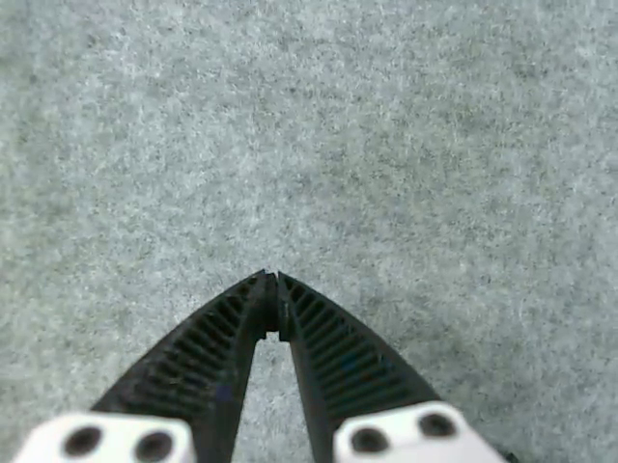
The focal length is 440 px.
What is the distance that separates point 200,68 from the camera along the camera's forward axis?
163 millimetres

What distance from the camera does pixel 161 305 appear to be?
16.6 centimetres

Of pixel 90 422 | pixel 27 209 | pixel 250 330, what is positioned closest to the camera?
pixel 90 422

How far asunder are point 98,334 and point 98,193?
0.053m

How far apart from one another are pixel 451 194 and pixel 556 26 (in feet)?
0.255

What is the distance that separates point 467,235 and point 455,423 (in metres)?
0.107

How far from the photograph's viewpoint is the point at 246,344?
0.364 feet

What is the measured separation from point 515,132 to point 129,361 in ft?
0.565

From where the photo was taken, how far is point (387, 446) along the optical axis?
0.074 m

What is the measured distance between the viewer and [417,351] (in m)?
0.172

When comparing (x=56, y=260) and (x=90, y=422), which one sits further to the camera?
(x=56, y=260)

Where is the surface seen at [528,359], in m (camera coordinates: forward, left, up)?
(0.175, -0.089, -0.053)

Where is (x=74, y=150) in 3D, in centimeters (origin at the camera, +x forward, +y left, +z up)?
(16.2, 8.4, 2.7)

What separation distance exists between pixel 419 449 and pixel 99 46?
0.537 ft

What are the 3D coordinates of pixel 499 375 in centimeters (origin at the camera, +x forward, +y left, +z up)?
(17.5, -7.8, -6.0)

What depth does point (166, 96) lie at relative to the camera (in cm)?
16.3

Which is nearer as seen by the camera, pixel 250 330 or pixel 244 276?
pixel 250 330

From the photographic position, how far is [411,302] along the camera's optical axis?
0.171 m

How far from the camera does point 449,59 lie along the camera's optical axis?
0.554 feet

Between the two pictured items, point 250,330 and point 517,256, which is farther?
point 517,256

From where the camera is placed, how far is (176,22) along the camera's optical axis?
162 mm

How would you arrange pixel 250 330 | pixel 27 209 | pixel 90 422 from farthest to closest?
pixel 27 209
pixel 250 330
pixel 90 422

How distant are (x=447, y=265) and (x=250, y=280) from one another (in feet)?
0.276
